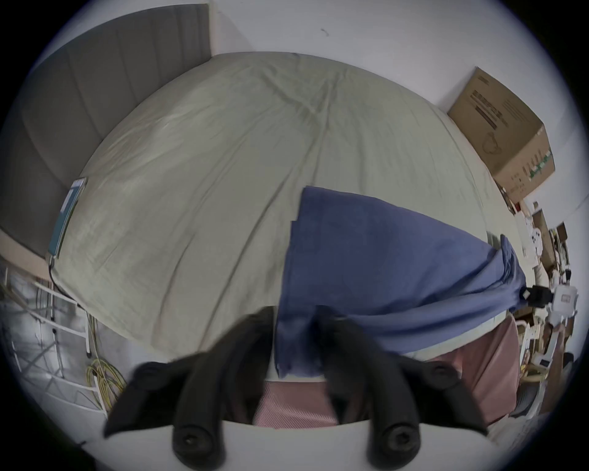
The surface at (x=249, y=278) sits 15.0 cm from the camera.
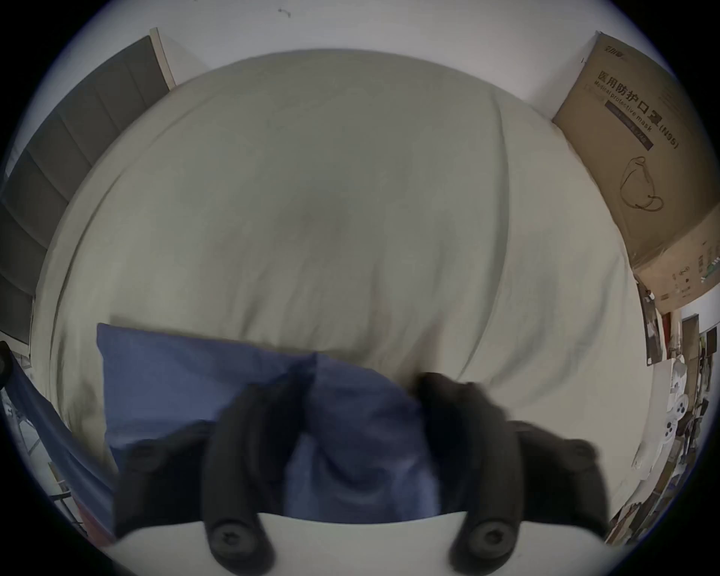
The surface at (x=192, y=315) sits 10.4 cm from the camera.
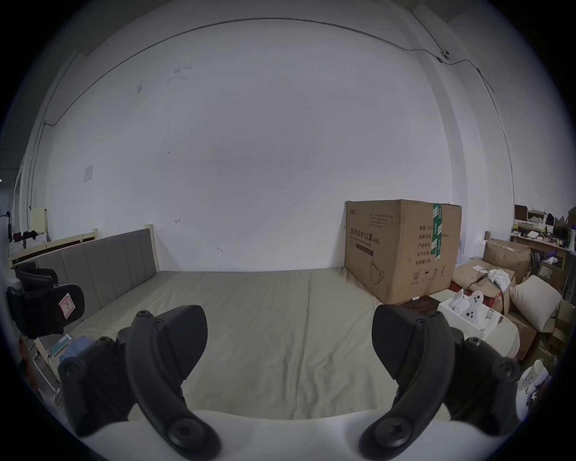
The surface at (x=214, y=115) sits 102.3 cm from the camera.
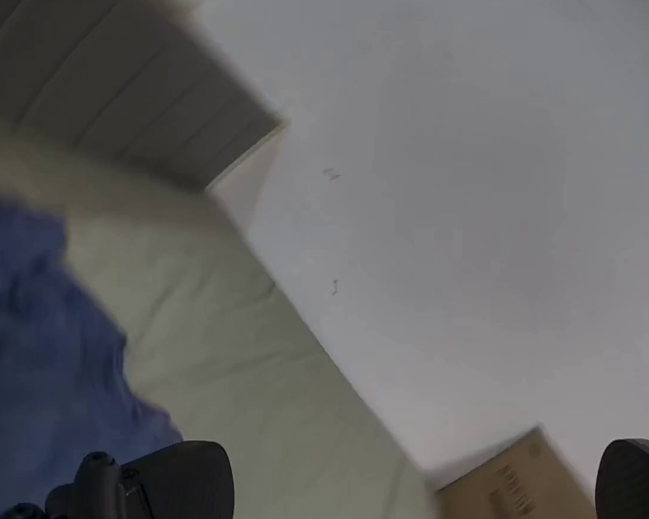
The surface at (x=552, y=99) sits 101.6 cm from the camera.
